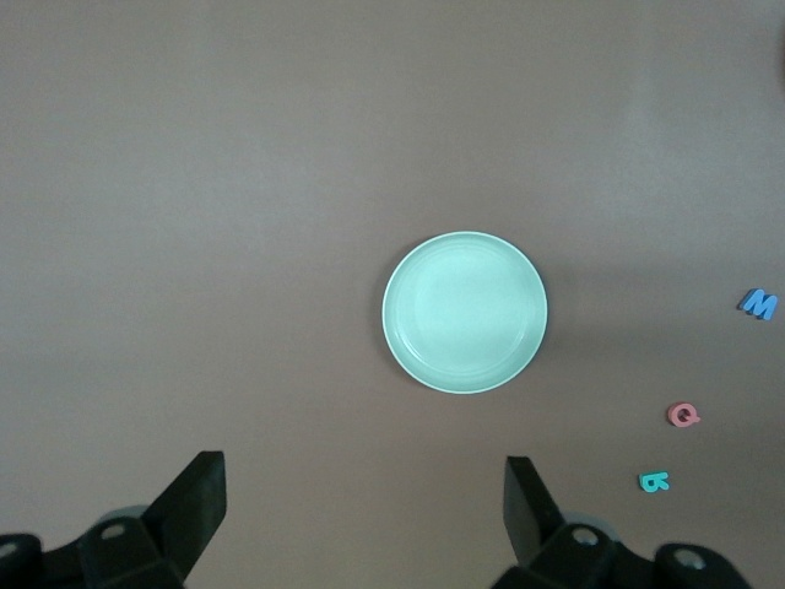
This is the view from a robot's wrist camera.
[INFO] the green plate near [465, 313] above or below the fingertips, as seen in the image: Above
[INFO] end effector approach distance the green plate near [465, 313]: 0.434 m
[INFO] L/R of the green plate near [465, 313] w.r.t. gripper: Right
